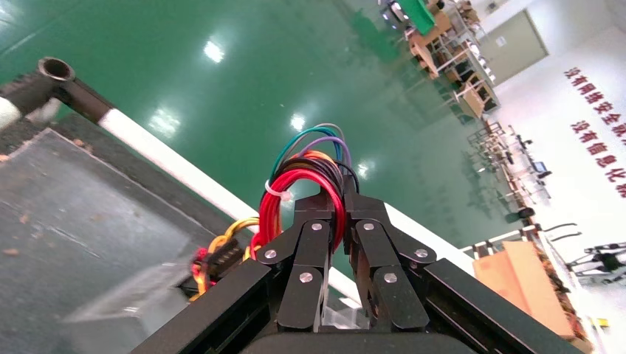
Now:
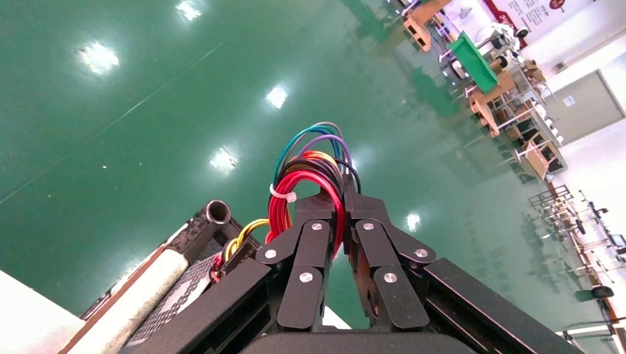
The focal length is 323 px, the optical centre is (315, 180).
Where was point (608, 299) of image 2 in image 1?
[531, 218]
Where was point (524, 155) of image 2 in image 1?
[462, 96]
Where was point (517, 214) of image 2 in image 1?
[457, 152]
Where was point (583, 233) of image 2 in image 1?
[512, 163]
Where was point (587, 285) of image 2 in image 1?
[515, 208]
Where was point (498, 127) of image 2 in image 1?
[437, 69]
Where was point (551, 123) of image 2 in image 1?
[484, 63]
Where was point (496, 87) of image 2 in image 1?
[433, 28]
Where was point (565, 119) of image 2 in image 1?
[497, 59]
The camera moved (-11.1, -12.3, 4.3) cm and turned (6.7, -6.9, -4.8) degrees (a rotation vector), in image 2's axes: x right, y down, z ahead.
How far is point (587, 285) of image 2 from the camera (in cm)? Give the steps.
In image 1: (515, 208)
Lens distortion: small
Corrected for the turn = (515, 208) rotated by (-6.7, 6.9, 4.8) degrees = (573, 271)
Shift in x = 573 - 587 = -14 px
Pixels from centre = 573 - 315 = 258 px
Depth = (focal length * move right - pixels from centre * move ahead) / shift = (323 * (-11.1) - 258 * 4.3) / (-14) = (-3585.3 - 1109.4) / (-14) = -4694.7 / (-14) = 335.3 cm
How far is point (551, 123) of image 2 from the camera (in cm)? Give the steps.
In image 1: (484, 63)
Lens distortion: small
Corrected for the turn = (484, 63) rotated by (-6.7, 6.9, 4.8) degrees = (539, 114)
Shift in x = 539 - 551 = -12 px
Pixels from centre = 539 - 315 = 224 px
Depth = (focal length * move right - pixels from centre * move ahead) / shift = (323 * (-11.1) - 224 * 4.3) / (-12) = (-3585.3 - 963.2) / (-12) = -4548.5 / (-12) = 379.0 cm
